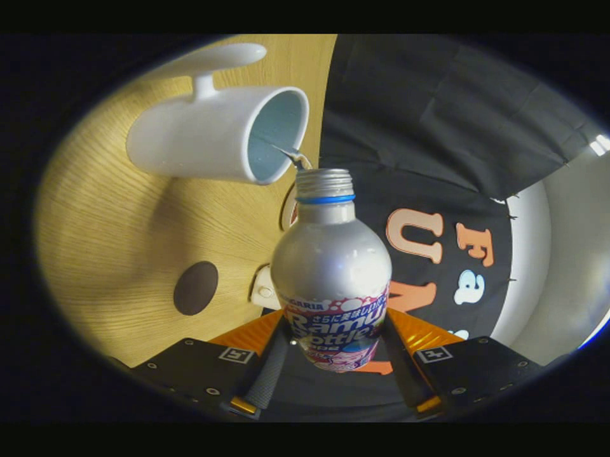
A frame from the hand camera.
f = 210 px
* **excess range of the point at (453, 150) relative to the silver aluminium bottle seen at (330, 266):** 57.5 cm
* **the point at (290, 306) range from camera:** 10.2 cm
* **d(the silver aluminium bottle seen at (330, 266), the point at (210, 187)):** 18.5 cm
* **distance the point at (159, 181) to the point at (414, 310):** 92.0 cm
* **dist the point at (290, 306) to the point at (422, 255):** 83.7 cm
